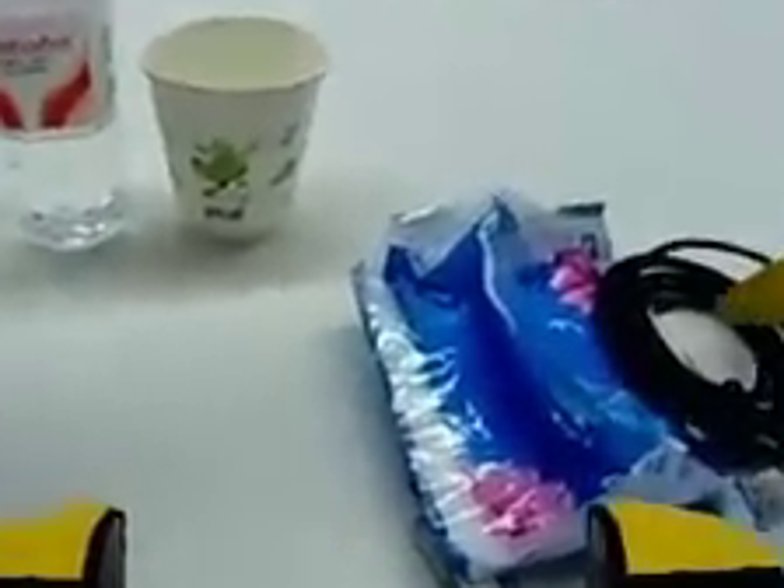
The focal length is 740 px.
Where would the paper cup at pixel 236,120 land, top or bottom, once the image is given a quarter-turn clockwise?
A) bottom
B) top
Answer: B) top
For a vector drawn from the paper cup at pixel 236,120 to the blue packet at pixel 484,407 in image coordinates, does its horizontal component point left or right?
A) right
B) left
Answer: A) right
Plotting raw top-origin pixel (x, y) centers on a standard y-up chart, which point sits nearer the chart's top, the blue packet at pixel 484,407 or the paper cup at pixel 236,120?
A) the paper cup
B) the blue packet
Answer: B) the blue packet
